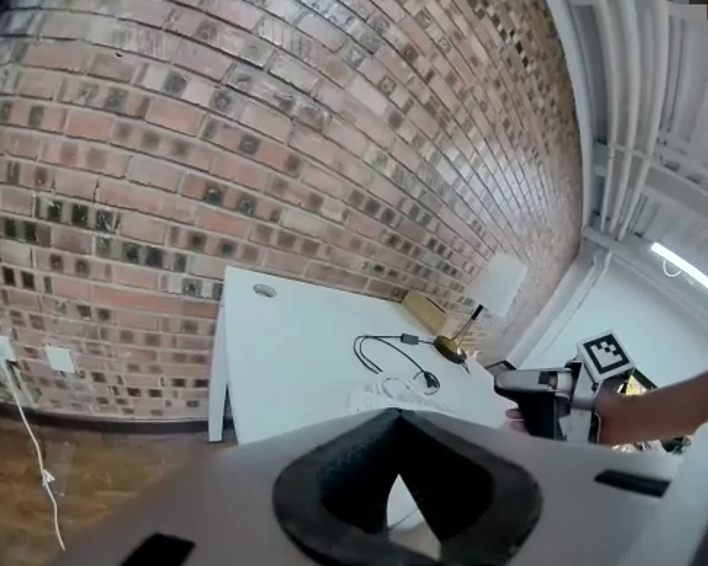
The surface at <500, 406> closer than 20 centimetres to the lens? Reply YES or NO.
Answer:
NO
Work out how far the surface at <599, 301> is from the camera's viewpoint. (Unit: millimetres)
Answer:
~2000 millimetres
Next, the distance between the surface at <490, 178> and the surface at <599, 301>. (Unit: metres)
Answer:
~3.268 metres
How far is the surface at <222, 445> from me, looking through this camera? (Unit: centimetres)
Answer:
~72.2 centimetres
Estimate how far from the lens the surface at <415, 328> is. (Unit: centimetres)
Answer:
~75.1 centimetres
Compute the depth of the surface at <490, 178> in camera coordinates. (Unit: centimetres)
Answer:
~78.8 centimetres
